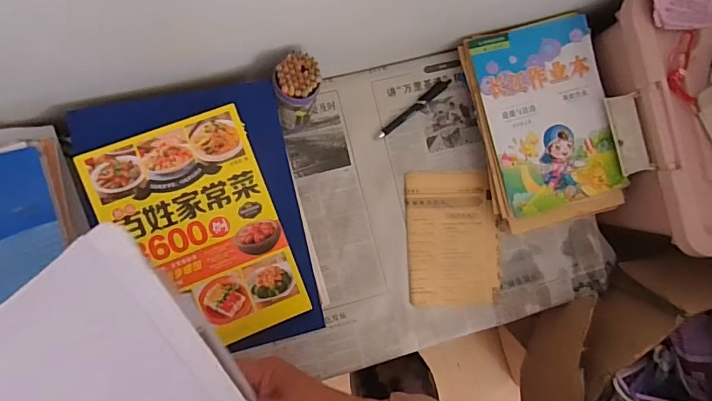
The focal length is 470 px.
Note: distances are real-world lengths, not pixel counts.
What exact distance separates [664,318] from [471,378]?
0.62m

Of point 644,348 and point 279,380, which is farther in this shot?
point 644,348

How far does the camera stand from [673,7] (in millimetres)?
583

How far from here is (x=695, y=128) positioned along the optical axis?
0.61 meters

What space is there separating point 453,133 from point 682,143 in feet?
0.97

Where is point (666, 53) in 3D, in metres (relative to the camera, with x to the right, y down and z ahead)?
(0.401, -0.190, 0.602)

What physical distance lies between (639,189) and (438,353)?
709 mm

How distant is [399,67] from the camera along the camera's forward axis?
701 mm

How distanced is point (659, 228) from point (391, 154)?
1.286 feet

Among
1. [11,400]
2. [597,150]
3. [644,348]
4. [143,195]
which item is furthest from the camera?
[597,150]

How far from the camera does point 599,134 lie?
2.220ft

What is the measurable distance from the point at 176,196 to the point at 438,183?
379 mm

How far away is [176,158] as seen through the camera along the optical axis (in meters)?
0.49

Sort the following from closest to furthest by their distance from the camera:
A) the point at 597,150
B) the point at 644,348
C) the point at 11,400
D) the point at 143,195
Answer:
the point at 11,400 < the point at 143,195 < the point at 644,348 < the point at 597,150

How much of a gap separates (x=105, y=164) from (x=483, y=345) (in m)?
1.00

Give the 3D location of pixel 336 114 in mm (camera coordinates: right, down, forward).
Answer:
(-29, -127, 686)

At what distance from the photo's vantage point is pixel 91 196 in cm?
48.0

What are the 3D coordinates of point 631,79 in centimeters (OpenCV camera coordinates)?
(37.3, -16.4, 63.2)

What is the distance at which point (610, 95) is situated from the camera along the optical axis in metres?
0.68

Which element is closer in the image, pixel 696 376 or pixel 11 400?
pixel 11 400

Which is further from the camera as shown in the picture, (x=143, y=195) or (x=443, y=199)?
(x=443, y=199)

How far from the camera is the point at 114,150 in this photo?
48.6cm

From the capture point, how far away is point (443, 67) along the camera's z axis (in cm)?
70.3
